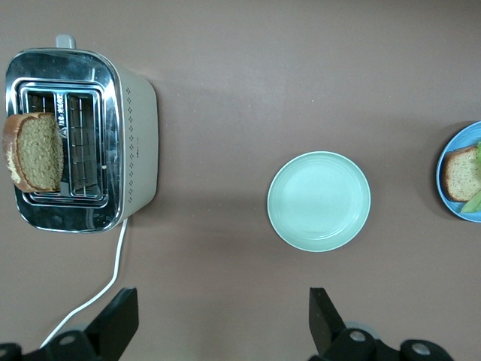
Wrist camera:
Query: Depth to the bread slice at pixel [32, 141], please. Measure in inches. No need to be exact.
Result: 14 inches
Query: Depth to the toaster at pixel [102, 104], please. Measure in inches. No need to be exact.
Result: 15 inches
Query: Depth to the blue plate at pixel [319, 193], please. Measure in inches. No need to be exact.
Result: 23 inches
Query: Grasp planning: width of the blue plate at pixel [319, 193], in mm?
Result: 198 millimetres
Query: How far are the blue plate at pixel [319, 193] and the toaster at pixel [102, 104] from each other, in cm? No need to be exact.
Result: 41 centimetres
